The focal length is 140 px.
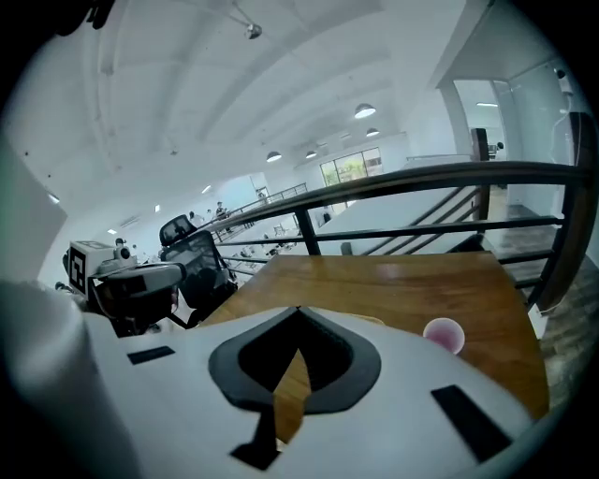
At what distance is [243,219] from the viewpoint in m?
0.969

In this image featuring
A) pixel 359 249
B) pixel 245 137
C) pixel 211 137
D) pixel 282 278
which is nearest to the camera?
pixel 282 278

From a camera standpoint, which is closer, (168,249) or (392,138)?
(168,249)

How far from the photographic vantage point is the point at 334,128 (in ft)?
16.337

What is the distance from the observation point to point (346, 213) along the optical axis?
2134 millimetres

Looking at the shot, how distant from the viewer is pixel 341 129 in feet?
16.538

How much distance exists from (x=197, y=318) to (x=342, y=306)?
1.229 meters

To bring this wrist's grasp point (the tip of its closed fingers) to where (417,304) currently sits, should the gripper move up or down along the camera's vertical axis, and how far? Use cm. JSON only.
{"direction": "down", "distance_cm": 11.3}

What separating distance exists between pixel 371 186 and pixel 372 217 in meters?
1.655

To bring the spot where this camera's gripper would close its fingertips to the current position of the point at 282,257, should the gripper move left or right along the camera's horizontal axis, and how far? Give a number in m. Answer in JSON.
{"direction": "left", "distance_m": 0.077}

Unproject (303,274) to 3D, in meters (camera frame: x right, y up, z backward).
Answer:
(0.028, -0.151, -0.584)

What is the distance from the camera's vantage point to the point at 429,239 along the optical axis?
1546 mm

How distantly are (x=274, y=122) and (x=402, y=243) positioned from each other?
516.2 centimetres

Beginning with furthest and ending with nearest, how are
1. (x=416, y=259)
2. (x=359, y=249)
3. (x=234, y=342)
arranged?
(x=359, y=249) > (x=416, y=259) > (x=234, y=342)

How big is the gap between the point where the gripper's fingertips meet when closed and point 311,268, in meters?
0.505

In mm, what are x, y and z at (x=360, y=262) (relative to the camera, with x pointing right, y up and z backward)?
(247, -92, -518)

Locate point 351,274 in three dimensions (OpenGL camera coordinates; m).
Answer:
(0.194, -0.128, -0.479)

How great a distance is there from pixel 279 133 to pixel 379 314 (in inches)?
244.58

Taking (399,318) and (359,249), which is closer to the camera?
(399,318)

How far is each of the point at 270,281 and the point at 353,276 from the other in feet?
1.159

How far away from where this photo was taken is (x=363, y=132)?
4.806m

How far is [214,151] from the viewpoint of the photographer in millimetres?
4044

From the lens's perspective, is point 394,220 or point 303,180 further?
point 303,180

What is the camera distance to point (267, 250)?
18.628 ft

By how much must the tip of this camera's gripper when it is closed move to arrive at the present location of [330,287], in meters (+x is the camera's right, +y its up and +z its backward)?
(0.121, -0.113, -0.351)

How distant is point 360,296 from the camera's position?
379mm

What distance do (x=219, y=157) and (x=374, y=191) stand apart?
5641mm
